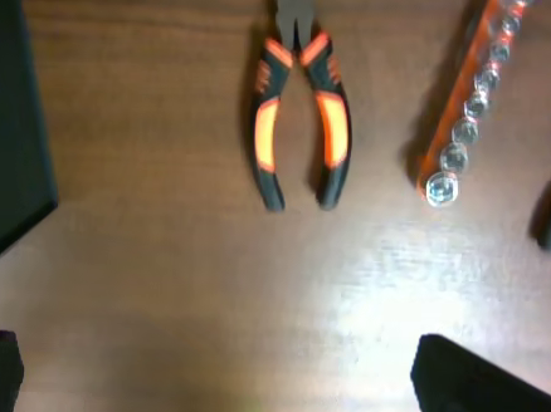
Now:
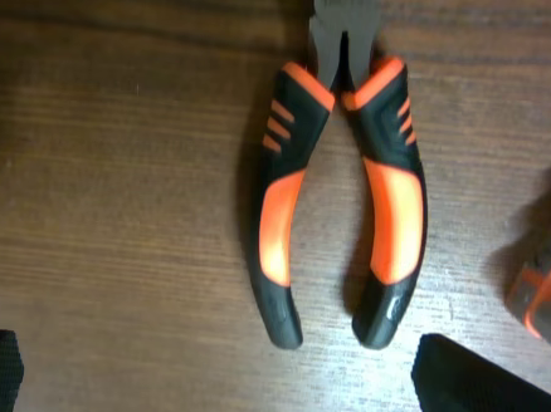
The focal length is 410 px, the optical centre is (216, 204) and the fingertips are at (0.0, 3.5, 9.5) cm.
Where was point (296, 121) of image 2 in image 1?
[272, 73]
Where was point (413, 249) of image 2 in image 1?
[344, 144]
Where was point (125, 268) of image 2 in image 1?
[176, 171]
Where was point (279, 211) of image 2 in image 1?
[266, 124]
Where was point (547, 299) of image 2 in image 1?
[426, 171]
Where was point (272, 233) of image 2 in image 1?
[262, 139]
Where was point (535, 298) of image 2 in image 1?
[421, 172]
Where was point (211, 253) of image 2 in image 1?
[228, 159]
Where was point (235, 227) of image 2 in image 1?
[241, 141]
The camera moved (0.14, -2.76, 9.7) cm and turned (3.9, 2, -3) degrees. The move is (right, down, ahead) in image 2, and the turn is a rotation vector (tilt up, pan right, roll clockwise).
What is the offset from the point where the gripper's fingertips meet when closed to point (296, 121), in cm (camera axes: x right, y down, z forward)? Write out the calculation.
Same point in image 1: (272, 73)
Lens distortion: small
Corrected for the turn = (272, 73) rotated by (-3.9, -2, 3) degrees = (262, 106)
Shift in x = 262 − 296 = -34 px
Pixels from centre = 262 − 216 = 46 px
Depth = (focal length × move right − pixels from centre × move ahead) / shift = (410 × 0.14 − 46 × 9.7) / (-34) = (57.4 − 446.2) / (-34) = -388.8 / (-34) = 11.4 cm
Right of the camera = (x − centre x) × depth / focal length = (296 − 216) × 11.4 / 410 = 2.2 cm
Down from the camera = (y − centre y) × depth / focal length = (121 − 204) × 11.4 / 410 = -2.3 cm
Offset = (right, down, depth) − fingertips = (2.2, -2.3, 11.4) − (0.0, 3.5, 9.5) = (2.2, -5.8, 1.9) cm
Between the fingers? no
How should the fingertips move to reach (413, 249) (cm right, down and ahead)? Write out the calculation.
Same point in image 1: (344, 144)
Lens distortion: small
Corrected for the turn = (344, 144) rotated by (-3.9, -2, 3) degrees = (330, 179)
Shift in x = 330 − 413 = -83 px
Pixels from centre = 330 − 216 = 114 px
Depth = (focal length × move right − pixels from centre × move ahead) / shift = (410 × 0.14 − 114 × 9.7) / (-83) = (57.4 − 1105.8) / (-83) = -1048.4 / (-83) = 12.6 cm
Right of the camera = (x − centre x) × depth / focal length = (413 − 216) × 12.6 / 410 = 6.1 cm
Down from the camera = (y − centre y) × depth / focal length = (249 − 204) × 12.6 / 410 = 1.4 cm
Offset = (right, down, depth) − fingertips = (6.1, 1.4, 12.6) − (0.0, 3.5, 9.5) = (6.1, -2.1, 3.1) cm
Between the fingers? no
